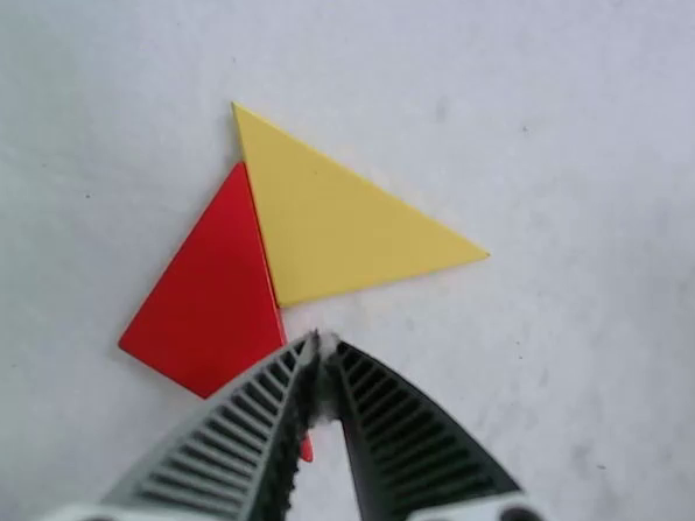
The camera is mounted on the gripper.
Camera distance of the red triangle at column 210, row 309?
6.2in.

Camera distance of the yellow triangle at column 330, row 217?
6.2in.

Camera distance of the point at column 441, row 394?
6.3in.

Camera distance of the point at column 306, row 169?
6.2in.

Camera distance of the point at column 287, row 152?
6.2in.

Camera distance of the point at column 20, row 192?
6.4in.

